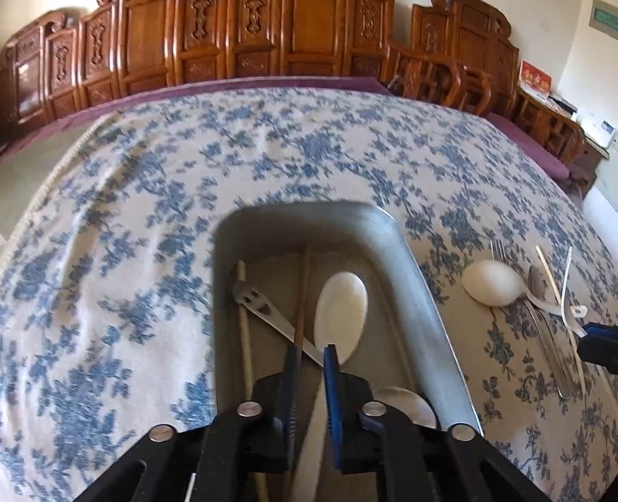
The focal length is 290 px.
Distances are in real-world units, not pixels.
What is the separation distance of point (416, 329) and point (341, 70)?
1.25m

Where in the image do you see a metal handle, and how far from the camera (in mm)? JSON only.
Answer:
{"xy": [262, 305], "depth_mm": 195}

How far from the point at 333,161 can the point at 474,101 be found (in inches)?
31.31

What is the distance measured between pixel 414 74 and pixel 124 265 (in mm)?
1089

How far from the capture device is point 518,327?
0.21 meters

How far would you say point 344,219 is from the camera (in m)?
0.21

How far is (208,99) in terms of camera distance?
50.4 cm

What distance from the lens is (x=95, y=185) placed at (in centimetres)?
29.8

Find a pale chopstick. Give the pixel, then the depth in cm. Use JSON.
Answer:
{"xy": [245, 333], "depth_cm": 18.3}

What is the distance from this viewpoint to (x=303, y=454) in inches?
5.07

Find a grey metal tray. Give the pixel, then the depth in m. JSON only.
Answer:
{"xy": [424, 301], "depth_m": 0.161}

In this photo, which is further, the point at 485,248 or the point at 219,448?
the point at 485,248

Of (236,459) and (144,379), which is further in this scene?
(144,379)

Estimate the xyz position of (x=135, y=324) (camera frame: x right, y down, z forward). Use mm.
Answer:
(-131, 52, 182)

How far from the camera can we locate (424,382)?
0.16 metres

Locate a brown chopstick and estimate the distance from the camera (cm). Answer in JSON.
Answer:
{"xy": [303, 292], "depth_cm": 21.0}

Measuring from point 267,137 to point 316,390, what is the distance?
334mm

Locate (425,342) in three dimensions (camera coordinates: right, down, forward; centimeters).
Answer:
(7.2, 5.5, 16.0)

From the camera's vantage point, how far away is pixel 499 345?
195 millimetres

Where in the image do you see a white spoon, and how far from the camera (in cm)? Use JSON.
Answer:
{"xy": [340, 311], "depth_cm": 18.5}

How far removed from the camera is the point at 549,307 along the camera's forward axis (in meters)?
0.22

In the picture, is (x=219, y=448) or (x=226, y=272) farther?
(x=226, y=272)
